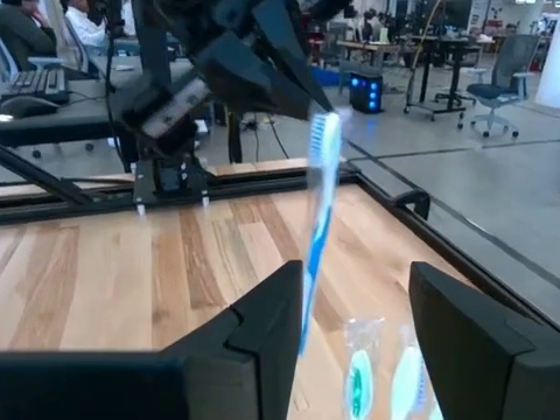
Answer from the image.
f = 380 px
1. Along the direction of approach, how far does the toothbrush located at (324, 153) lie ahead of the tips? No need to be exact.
Approx. 4 inches.
